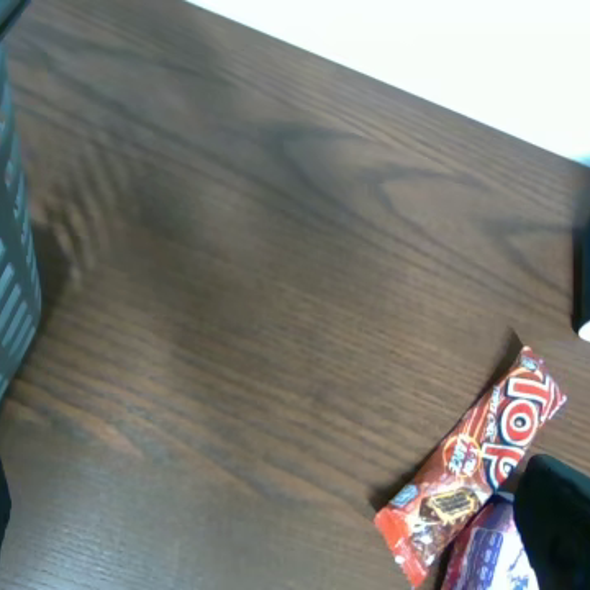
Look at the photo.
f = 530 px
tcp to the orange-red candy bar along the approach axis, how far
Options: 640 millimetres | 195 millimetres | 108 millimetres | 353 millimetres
195 millimetres
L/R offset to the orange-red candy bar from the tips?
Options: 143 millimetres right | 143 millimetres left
143 millimetres right
